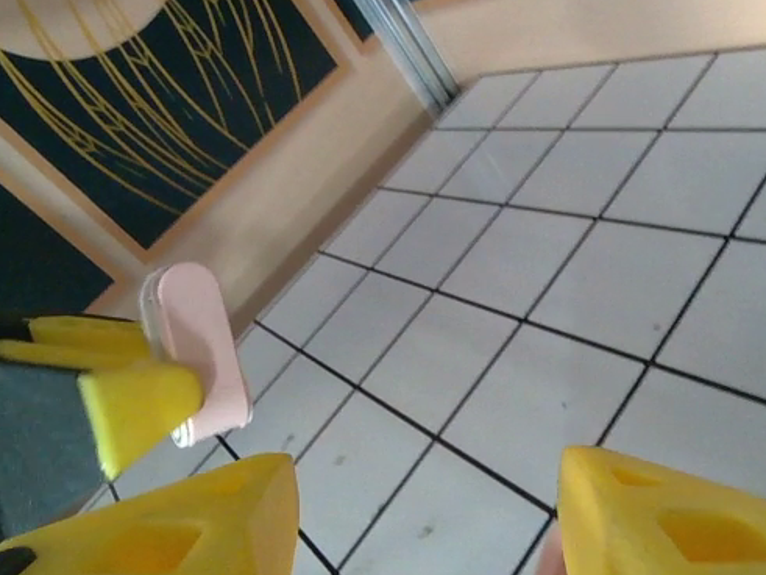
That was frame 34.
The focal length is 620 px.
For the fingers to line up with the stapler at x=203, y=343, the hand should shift 7.7 centimetres to the left.
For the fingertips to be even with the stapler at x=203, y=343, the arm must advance 11.6 centimetres.
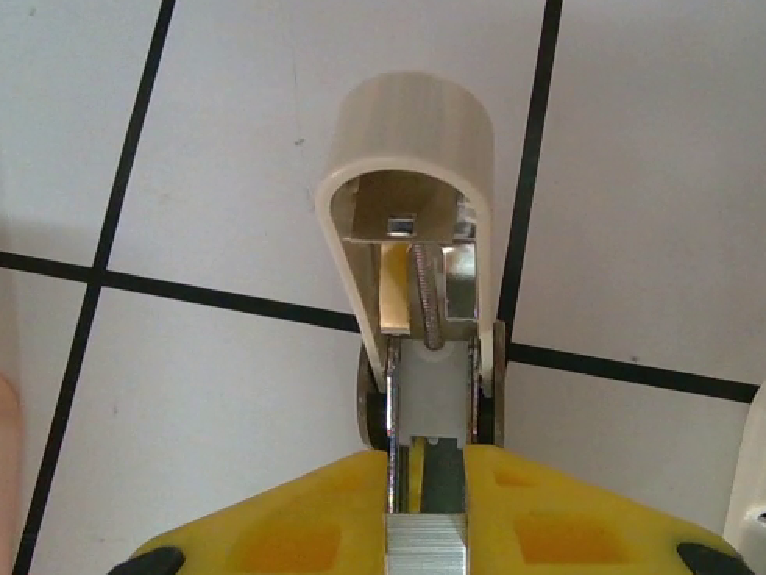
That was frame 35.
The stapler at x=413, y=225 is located 4.1 centimetres from the end effector's fingertips.
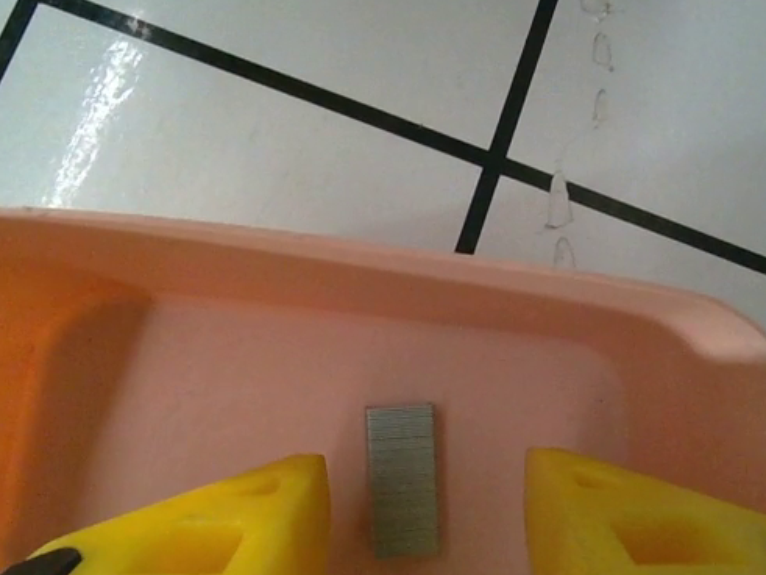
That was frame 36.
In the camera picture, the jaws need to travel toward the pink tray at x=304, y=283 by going up.
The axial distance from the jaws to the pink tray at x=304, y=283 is 1.8 centimetres.
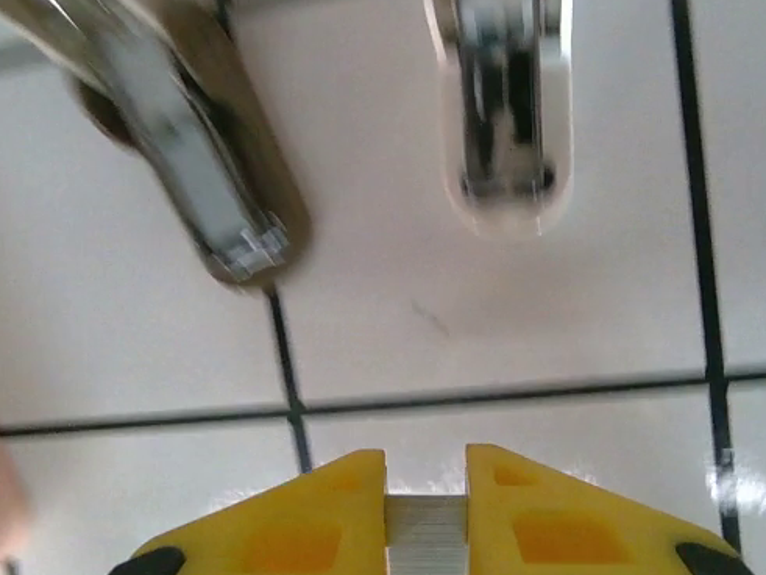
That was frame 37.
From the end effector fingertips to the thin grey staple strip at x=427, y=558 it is 1.0 centimetres.
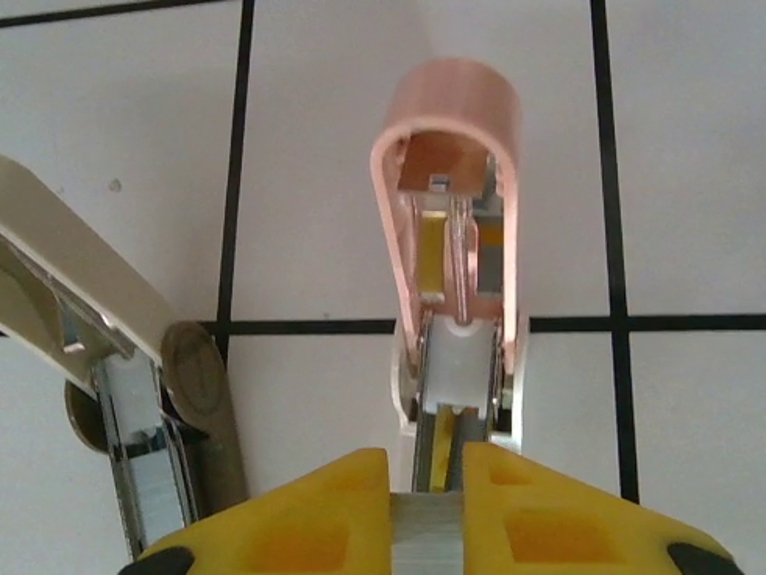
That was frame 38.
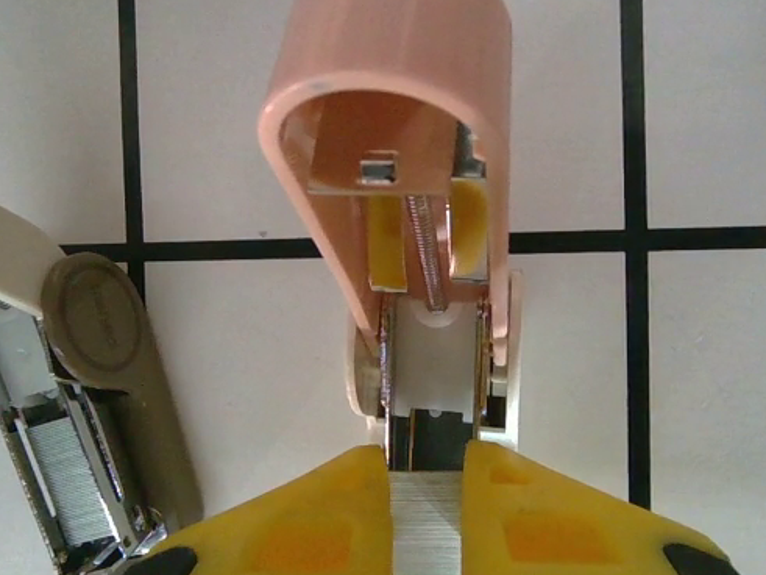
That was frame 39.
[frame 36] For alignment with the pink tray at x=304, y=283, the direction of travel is left.
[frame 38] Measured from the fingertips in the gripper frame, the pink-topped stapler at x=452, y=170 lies 0.4 centimetres to the right, 4.3 centimetres up and 1.8 centimetres forward.
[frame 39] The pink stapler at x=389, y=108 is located 5.9 centimetres from the end effector's fingertips.
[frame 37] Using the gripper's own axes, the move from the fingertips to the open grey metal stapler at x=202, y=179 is 4.7 centimetres to the left, 2.8 centimetres up and 5.7 centimetres forward.
